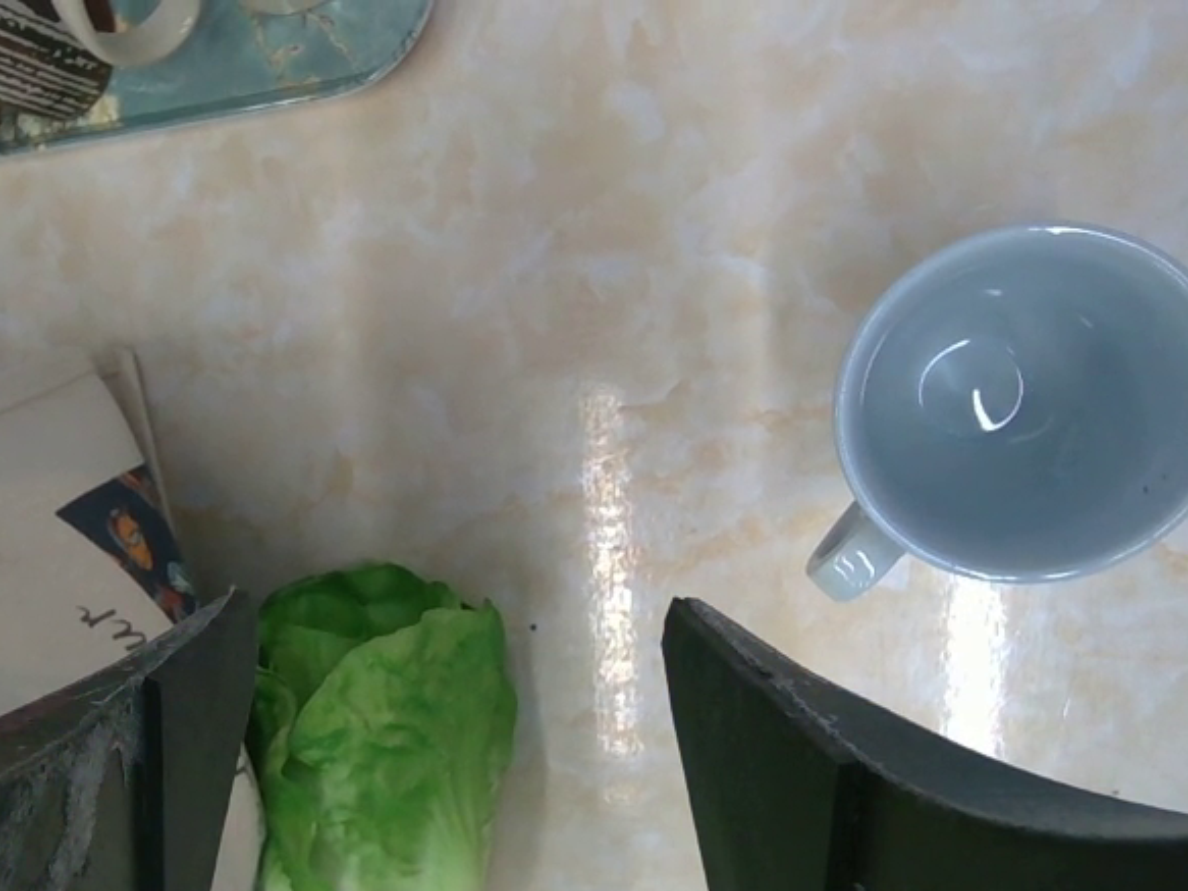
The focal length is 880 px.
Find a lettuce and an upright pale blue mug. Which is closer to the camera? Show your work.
Lettuce: at (384, 757), depth: about 30.2 cm
Upright pale blue mug: at (1040, 398), depth: about 26.9 cm
Comparison: 26.9 < 30.2
Closer: upright pale blue mug
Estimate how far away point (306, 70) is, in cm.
35.2
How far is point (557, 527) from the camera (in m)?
0.354
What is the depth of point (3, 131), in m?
0.405
